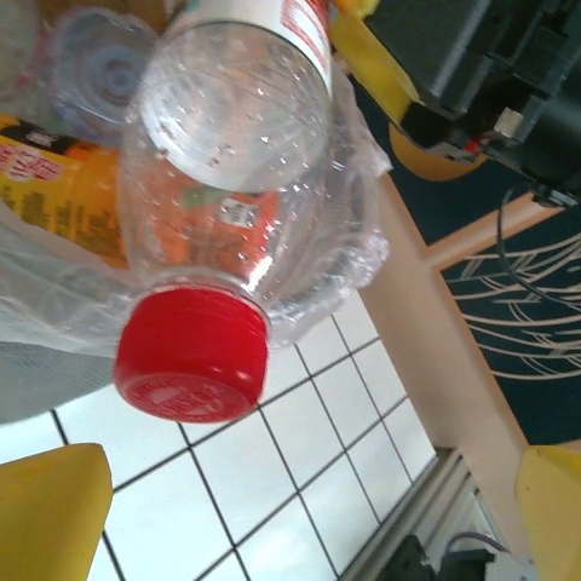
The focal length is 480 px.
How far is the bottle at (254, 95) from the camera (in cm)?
14.8
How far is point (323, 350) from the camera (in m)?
0.647
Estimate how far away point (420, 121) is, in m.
0.252
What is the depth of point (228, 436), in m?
0.483
